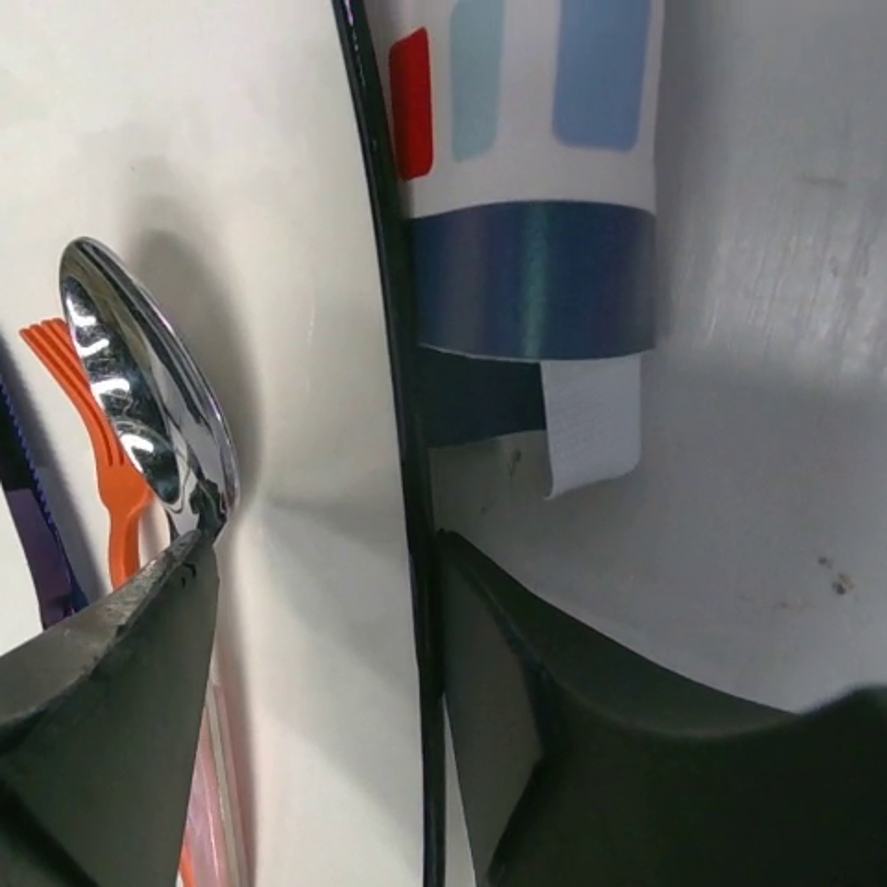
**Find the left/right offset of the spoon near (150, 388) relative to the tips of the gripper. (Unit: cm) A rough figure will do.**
Left: 3 cm.

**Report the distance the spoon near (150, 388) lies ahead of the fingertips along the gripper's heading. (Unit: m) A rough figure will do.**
0.02 m.

